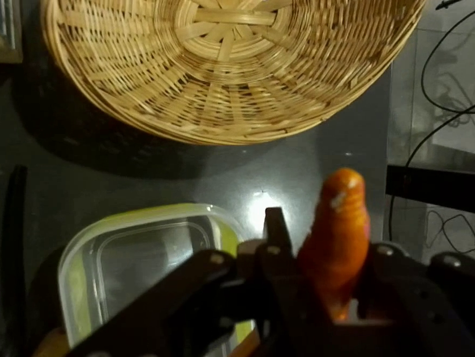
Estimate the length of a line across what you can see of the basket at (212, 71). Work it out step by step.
Actual span ≈ 19.5 cm
Opposite edges: (64, 72), (382, 72)
Span in the image = 382 − 64 = 318 px
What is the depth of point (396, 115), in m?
1.376
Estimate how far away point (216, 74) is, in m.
0.284
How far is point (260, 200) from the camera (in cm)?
31.7
